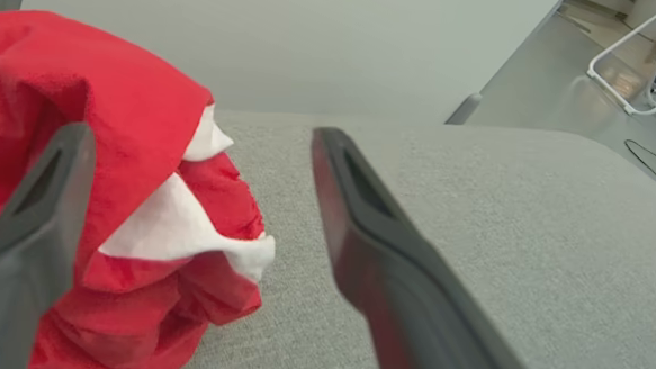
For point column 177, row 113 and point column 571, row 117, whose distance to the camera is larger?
point column 571, row 117
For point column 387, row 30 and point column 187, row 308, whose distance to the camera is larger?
point column 387, row 30
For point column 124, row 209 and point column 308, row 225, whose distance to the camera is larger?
point column 308, row 225
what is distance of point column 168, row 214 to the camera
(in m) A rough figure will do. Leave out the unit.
0.18
